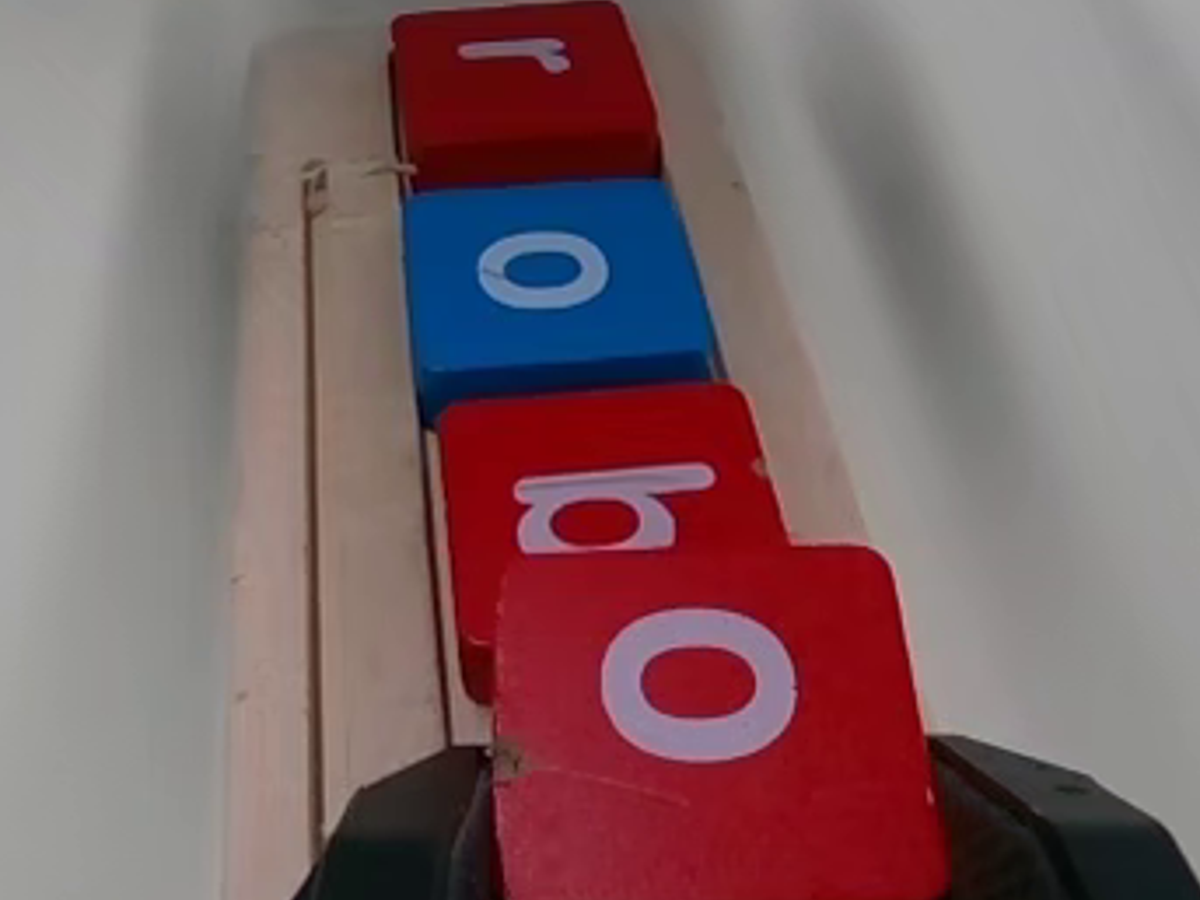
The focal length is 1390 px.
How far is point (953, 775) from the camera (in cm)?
9.3
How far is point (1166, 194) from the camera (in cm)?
18.2
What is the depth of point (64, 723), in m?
0.131
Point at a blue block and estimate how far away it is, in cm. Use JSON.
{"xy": [544, 288], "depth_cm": 13.8}
